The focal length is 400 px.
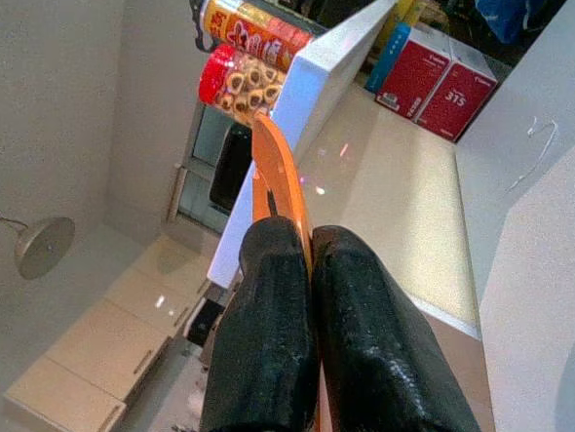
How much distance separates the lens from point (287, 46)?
1.819 ft

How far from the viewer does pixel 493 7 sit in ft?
2.571

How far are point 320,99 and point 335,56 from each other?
46mm

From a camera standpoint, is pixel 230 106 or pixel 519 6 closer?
pixel 230 106

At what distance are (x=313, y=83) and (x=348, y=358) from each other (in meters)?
0.333

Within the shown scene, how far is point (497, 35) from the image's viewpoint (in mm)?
818

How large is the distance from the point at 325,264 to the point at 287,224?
18mm

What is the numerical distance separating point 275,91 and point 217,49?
108 mm

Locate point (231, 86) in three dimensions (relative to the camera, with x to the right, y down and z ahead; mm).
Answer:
(-79, -182, 544)

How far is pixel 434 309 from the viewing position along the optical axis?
1.499 feet

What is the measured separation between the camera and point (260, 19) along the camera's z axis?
1.863 feet

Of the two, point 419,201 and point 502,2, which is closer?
point 419,201

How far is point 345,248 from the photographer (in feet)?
0.249

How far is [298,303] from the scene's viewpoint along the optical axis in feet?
0.214

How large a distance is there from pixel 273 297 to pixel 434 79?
2.855 ft

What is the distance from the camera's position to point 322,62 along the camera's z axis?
35.2 cm

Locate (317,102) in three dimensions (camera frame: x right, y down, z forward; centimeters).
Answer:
(2.9, -11.0, 37.9)

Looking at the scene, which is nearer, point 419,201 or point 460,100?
point 419,201

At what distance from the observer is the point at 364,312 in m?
0.064

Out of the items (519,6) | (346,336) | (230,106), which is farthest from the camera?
(519,6)

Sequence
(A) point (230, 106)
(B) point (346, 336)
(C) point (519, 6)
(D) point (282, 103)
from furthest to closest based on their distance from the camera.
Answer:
(C) point (519, 6) > (A) point (230, 106) > (D) point (282, 103) > (B) point (346, 336)

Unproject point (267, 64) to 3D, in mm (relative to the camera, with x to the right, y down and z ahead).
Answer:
(-29, -216, 555)
